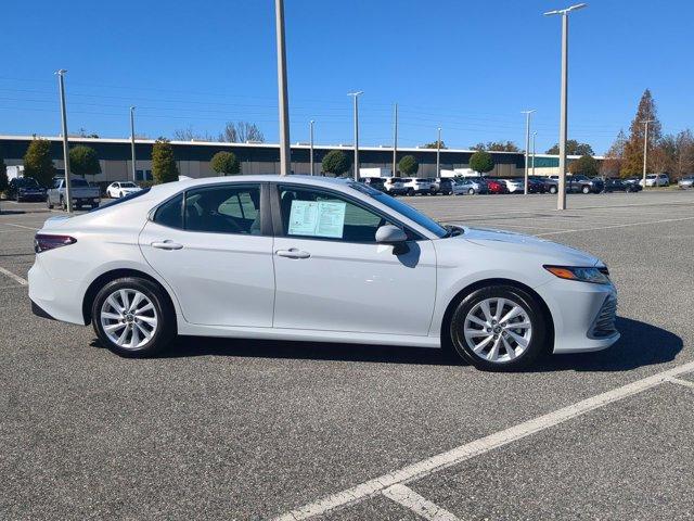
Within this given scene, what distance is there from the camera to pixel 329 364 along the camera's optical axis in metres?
5.29

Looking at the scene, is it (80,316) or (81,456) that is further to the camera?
(80,316)

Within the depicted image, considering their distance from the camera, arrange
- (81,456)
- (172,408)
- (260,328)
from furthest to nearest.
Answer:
(260,328)
(172,408)
(81,456)

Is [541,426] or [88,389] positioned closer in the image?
[541,426]

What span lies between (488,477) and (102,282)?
3.61m

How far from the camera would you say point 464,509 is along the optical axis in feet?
10.0

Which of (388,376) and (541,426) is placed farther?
(388,376)

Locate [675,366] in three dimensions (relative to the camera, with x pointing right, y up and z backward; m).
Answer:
(2.56, -0.82, -5.18)

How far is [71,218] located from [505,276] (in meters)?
3.78

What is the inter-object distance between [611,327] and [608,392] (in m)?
0.74

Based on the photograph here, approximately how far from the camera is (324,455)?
11.9ft

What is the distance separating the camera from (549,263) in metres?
4.98

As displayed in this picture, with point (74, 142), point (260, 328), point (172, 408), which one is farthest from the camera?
point (74, 142)

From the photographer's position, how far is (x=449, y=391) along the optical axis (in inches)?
183

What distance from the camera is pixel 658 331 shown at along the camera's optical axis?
20.6 ft

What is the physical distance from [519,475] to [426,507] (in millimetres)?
591

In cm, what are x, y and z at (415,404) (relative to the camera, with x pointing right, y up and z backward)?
(46, -95, -439)

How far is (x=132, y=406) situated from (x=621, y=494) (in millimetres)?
3000

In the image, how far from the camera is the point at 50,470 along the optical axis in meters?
3.48

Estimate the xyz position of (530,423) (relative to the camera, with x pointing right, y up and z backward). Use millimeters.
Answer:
(1119, -993, -4039)

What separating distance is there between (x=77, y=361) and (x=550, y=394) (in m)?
3.69

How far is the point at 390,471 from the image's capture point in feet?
11.3

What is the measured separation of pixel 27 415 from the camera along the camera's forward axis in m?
4.25
